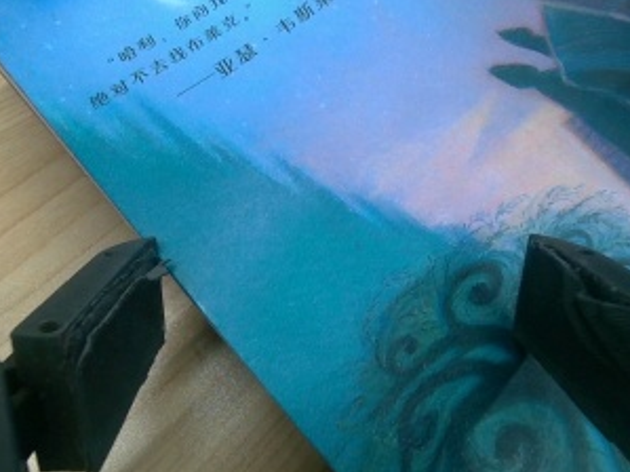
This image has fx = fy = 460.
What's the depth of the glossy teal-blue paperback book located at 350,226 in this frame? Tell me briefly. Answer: 9.4 centimetres.
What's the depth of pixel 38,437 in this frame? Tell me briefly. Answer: 6.0 centimetres.
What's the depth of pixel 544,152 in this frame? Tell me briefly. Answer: 11.0 centimetres.
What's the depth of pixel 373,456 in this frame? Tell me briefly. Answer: 8.0 centimetres.
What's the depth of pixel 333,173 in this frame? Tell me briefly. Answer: 9.8 centimetres.
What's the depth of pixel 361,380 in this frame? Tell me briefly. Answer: 8.3 centimetres.
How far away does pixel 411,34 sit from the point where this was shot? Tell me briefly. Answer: It's roughly 11.9 centimetres from the lens.
